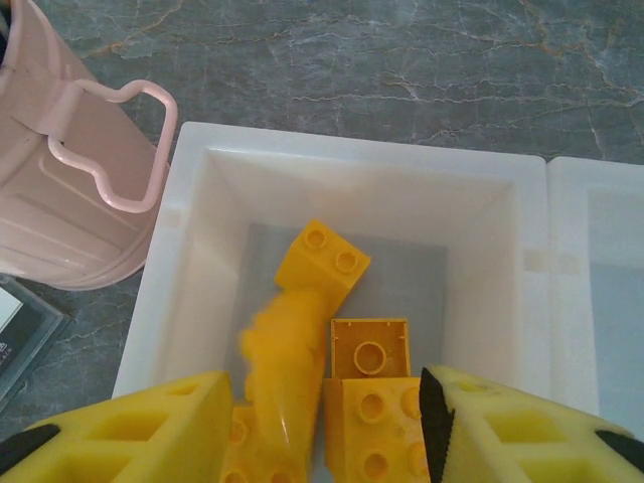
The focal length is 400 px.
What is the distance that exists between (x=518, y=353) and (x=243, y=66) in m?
0.209

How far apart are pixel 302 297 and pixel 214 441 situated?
0.256 feet

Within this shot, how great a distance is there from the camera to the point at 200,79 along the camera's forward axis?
231 millimetres

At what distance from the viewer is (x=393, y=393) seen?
0.121m

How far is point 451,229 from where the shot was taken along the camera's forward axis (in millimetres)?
166

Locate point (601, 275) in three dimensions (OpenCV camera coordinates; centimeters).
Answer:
(13.5, 1.6, 18.6)

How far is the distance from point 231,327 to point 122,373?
0.076 meters

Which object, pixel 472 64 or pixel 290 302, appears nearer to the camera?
pixel 290 302

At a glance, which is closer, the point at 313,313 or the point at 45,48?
the point at 45,48

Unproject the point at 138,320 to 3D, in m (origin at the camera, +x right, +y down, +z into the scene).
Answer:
(-0.052, 0.023, 0.115)

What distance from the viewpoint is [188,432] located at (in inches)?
2.81

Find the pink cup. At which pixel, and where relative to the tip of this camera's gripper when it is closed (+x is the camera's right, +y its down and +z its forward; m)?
(60, 191), offset (-0.087, -0.052, 0.037)

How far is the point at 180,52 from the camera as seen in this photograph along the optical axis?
238mm

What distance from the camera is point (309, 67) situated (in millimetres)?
231

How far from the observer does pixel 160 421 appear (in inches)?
2.71

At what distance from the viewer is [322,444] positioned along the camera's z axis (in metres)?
0.161

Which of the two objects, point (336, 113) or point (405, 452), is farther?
point (336, 113)

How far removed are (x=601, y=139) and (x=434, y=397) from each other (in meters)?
0.204
